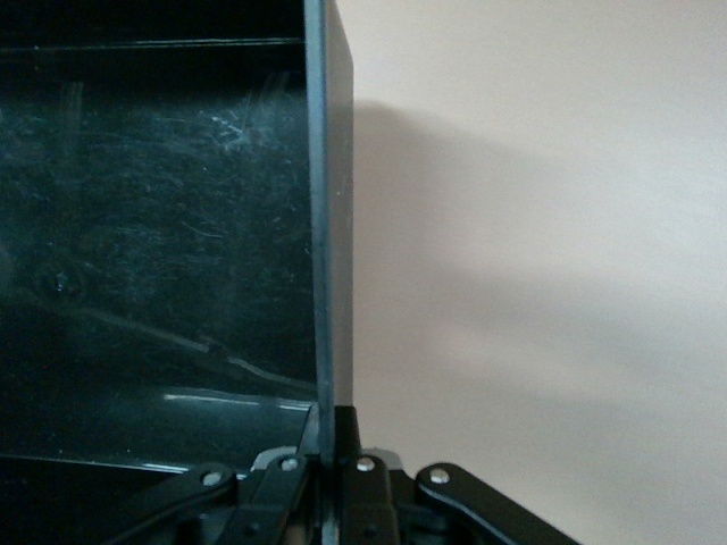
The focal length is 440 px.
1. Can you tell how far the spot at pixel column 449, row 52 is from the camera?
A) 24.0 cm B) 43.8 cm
A)
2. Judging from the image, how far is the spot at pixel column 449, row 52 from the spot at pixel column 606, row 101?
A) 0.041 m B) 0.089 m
B)
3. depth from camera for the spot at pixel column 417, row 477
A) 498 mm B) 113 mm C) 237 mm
B)
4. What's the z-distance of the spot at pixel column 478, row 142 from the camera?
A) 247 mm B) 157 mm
A)
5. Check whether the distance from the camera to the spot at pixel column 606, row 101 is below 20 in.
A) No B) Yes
B)
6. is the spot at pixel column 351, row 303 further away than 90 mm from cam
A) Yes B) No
A)
